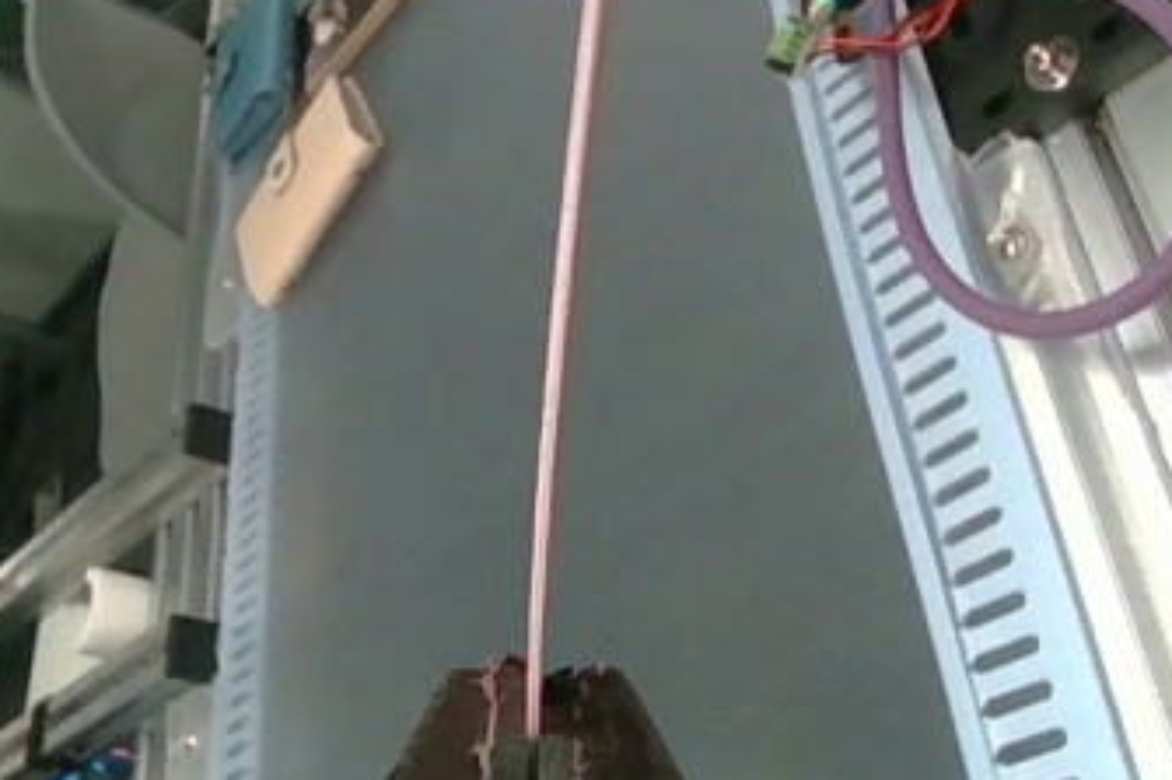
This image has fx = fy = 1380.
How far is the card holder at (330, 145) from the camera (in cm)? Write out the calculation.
Actual span ≈ 11.5 cm
Edges: (246, 276), (361, 97)
Span in the image = √((361 - 246)² + (276 - 97)²) = 213 px
Depth = focal length · actual span / span in the image = 1380 · 11.5 / 213 = 74.5 cm
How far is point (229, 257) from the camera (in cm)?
78.9
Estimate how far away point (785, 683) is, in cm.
37.5
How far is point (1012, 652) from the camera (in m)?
0.323
